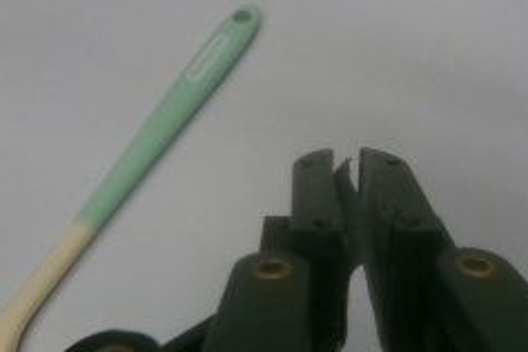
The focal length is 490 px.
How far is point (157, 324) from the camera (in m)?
0.16
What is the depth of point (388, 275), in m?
0.08
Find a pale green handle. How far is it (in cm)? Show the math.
Location: (221, 50)
Opposite edges: (86, 223), (255, 7)
Size in pixels = sqrt((255 - 86)**2 + (223 - 7)**2) = 274 px
True size ~ 11.1 cm
Depth = focal length * true size / size in pixels = 490 * 11.1 / 274 = 19.9 cm
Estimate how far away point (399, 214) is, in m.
0.08
